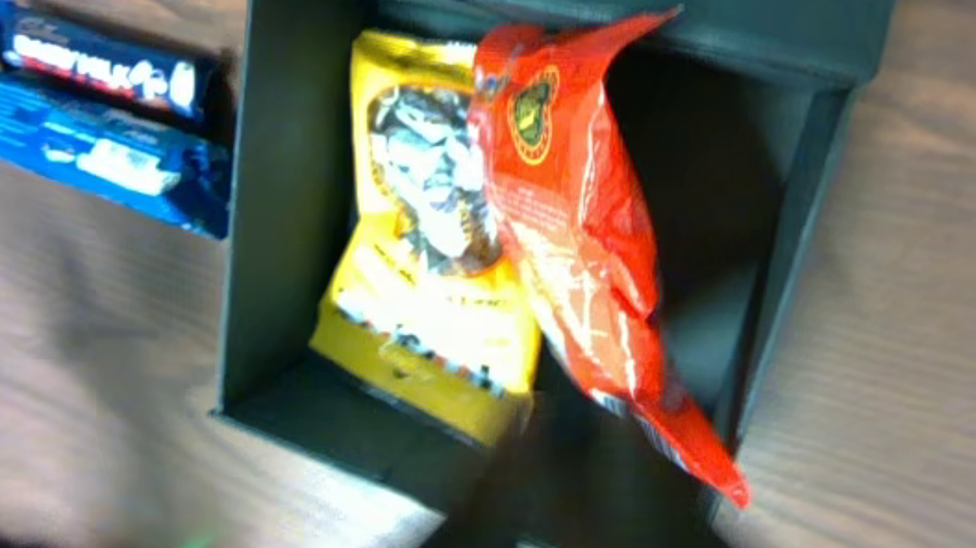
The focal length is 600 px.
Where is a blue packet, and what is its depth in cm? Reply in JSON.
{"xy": [82, 143], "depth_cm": 29.0}
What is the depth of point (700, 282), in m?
0.26
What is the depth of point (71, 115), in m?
0.30
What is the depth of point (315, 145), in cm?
24.6
